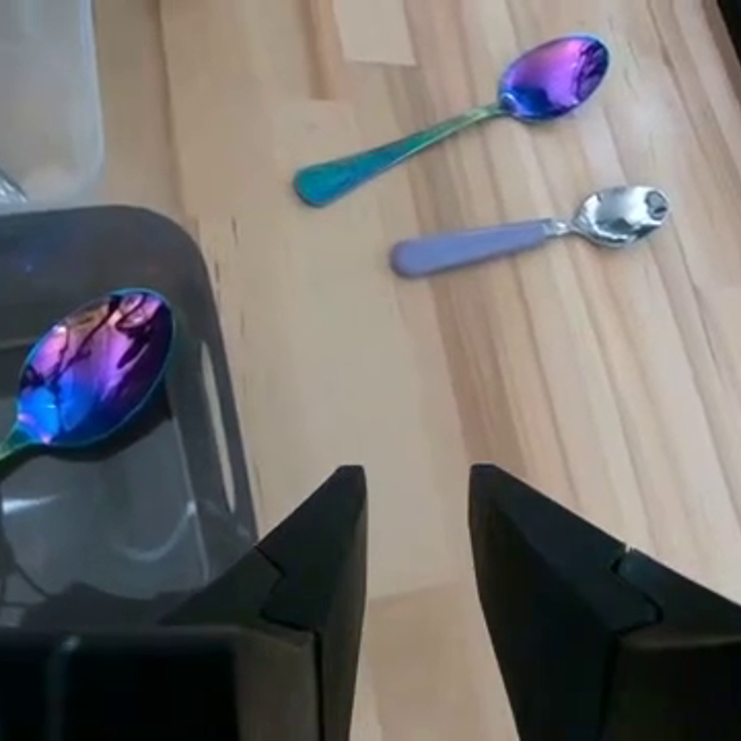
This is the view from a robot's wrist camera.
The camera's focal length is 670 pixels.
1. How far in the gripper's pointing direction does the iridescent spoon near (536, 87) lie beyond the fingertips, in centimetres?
~30.2 centimetres
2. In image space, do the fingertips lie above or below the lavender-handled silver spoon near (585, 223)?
below
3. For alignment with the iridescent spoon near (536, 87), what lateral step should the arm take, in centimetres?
8.4 centimetres to the right
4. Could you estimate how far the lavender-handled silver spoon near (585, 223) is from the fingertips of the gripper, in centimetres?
~29.5 centimetres
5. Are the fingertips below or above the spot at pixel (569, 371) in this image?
below
